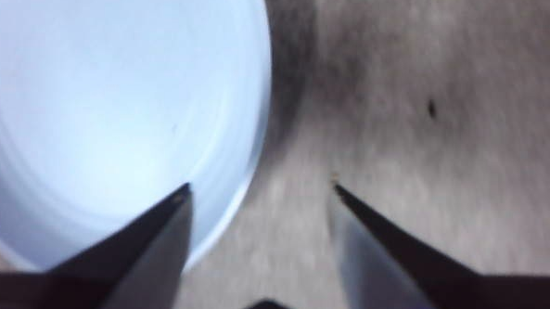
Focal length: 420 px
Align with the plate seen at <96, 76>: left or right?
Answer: left
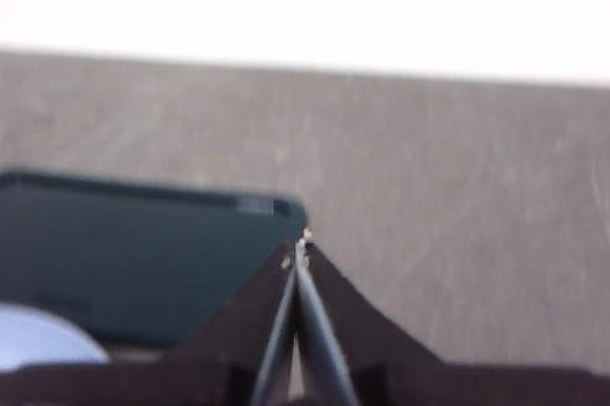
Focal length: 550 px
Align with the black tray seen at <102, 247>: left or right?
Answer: left
